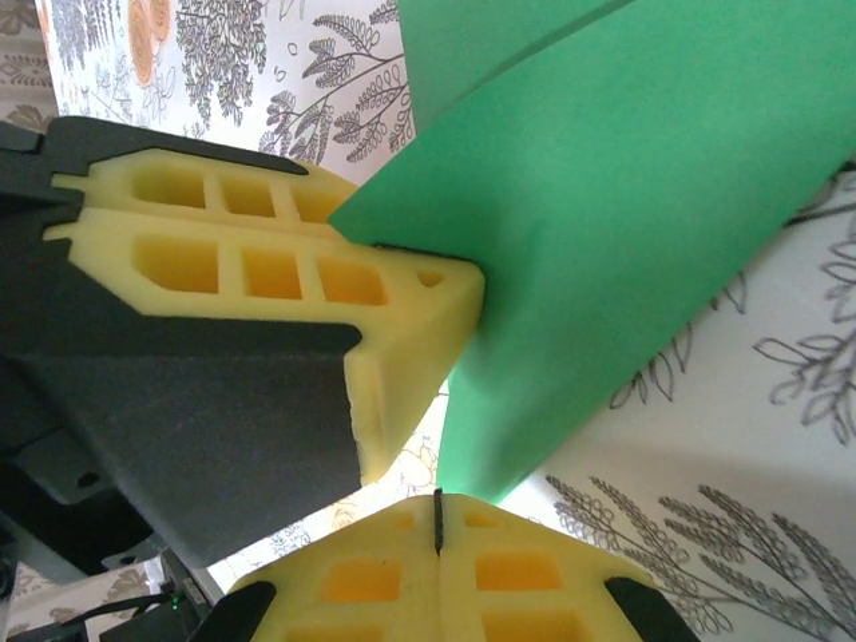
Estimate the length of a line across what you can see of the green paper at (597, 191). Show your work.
Physical span ≈ 4.4 cm
Edge pixels: (492, 81), (704, 303)
Apparent span = √((704 - 492)² + (303 - 81)²) = 307 px
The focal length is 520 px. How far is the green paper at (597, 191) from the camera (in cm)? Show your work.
Distance = focal length · physical span / apparent span = 520 · 4.4 / 307 = 7.5 cm
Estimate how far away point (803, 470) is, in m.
0.06
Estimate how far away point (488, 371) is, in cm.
9.9
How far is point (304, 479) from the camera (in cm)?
7.8
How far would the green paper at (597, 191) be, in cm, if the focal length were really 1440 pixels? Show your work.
Distance = focal length · physical span / apparent span = 1440 · 4.4 / 307 = 20.6 cm
